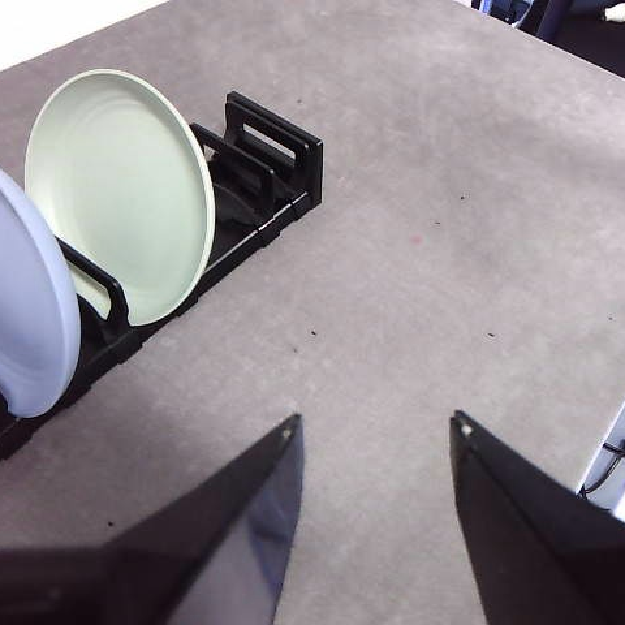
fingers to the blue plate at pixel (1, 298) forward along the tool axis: 296 mm
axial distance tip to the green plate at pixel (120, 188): 379 mm
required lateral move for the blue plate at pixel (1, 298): Left
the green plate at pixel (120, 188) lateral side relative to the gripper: Left
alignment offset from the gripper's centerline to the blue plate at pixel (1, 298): 274 mm left, 70 mm down
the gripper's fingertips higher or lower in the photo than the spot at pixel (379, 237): Lower
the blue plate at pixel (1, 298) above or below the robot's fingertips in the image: Above
